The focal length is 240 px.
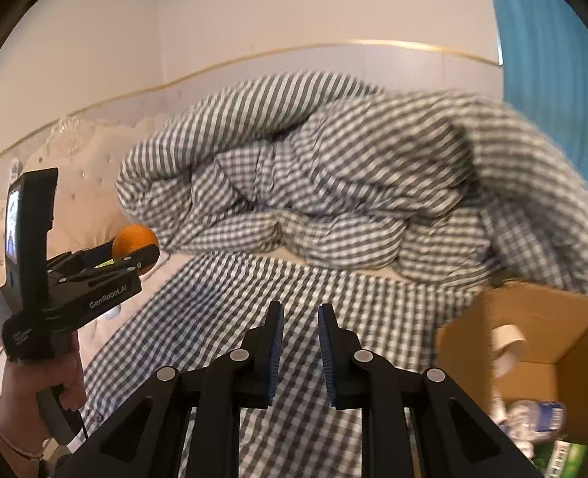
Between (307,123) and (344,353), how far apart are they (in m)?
0.465

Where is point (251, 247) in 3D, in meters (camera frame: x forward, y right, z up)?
(0.521, -0.092, -0.017)

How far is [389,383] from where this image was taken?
0.061 meters

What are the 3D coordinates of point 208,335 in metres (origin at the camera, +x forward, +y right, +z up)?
(0.369, -0.146, -0.162)

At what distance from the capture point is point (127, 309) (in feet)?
1.413

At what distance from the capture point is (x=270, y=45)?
99.4 centimetres

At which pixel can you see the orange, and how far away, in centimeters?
(134, 238), 20.4 centimeters

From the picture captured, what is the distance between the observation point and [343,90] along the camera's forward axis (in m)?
0.440

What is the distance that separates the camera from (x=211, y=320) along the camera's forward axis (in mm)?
402

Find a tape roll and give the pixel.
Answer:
(508, 339)

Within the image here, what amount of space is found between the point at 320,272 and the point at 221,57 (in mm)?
1419

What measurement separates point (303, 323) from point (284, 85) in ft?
1.490

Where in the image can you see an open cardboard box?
(535, 337)

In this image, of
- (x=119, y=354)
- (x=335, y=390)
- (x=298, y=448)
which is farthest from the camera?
(x=119, y=354)

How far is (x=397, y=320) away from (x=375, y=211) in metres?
0.191

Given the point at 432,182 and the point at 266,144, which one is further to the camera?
the point at 266,144

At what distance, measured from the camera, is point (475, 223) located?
0.327 metres

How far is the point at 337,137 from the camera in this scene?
0.365m

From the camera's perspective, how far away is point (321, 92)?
43.5 cm

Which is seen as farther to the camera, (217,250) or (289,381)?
(217,250)
